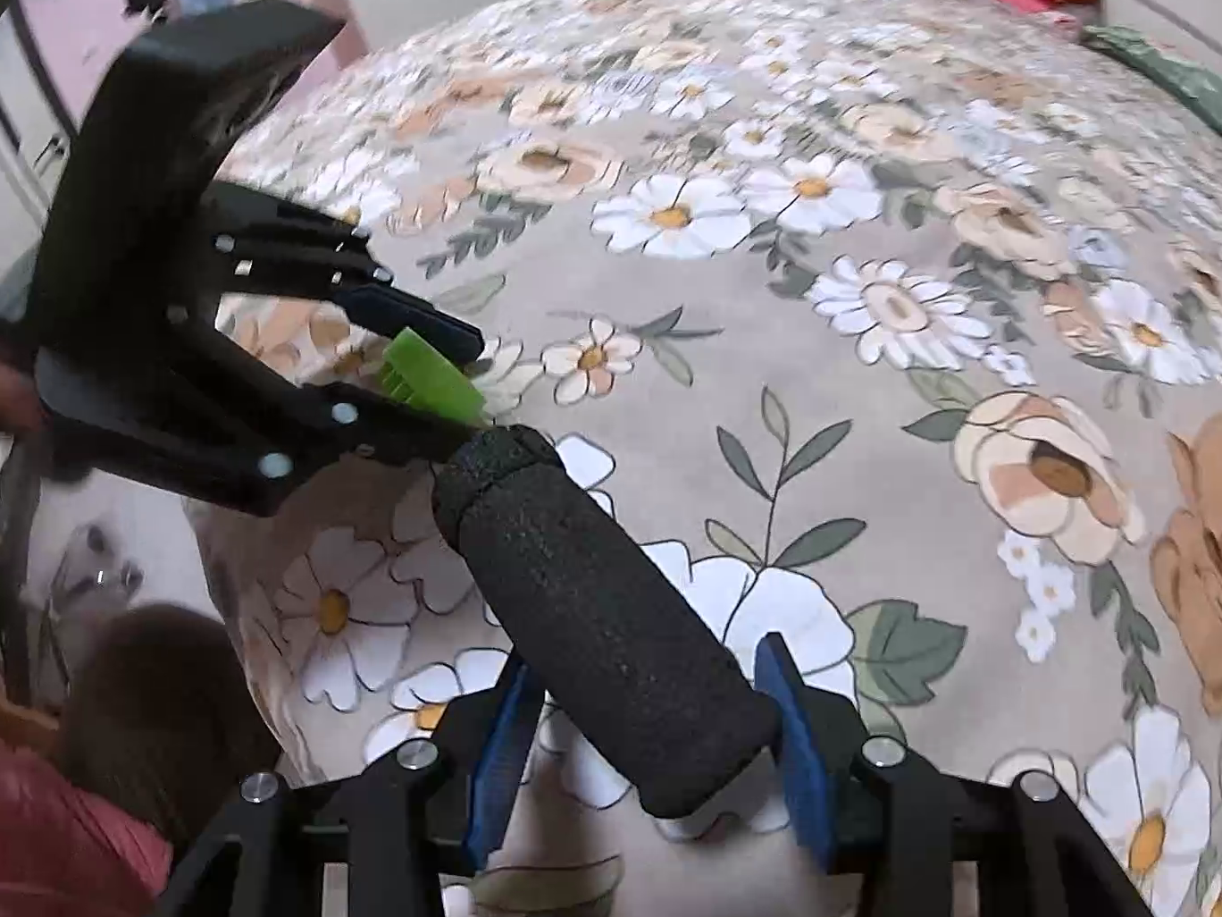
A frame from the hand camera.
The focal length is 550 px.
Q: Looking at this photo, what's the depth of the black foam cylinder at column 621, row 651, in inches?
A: 3.7
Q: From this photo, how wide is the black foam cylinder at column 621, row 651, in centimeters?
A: 3.0
